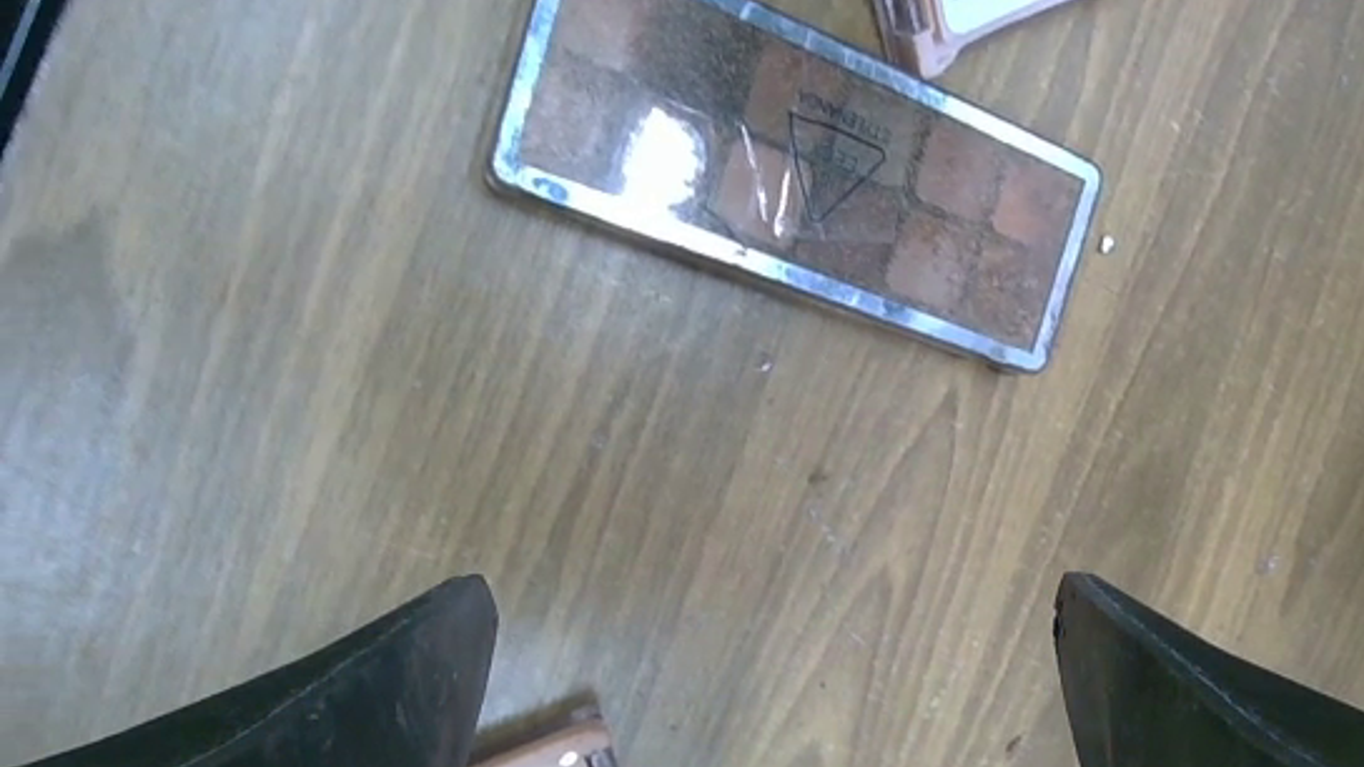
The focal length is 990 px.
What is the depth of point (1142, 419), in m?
0.256
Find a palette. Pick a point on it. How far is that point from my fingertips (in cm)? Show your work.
Where the fingertips would meet: at (768, 599), depth ≈ 14.9 cm
Palette: at (683, 114), depth ≈ 19.4 cm
Forward = object depth − fingertip depth = 19.4 − 14.9 = 4.5 cm
Right of the fingertips ≈ -1.9 cm
Down from the fingertips ≈ -9.0 cm
Straight-line distance = √(forward² + right² + down²) = √(4.5² + (-1.9)² + (-9.0)²) = 10.2 cm
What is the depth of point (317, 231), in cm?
18.1
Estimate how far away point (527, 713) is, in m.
0.208
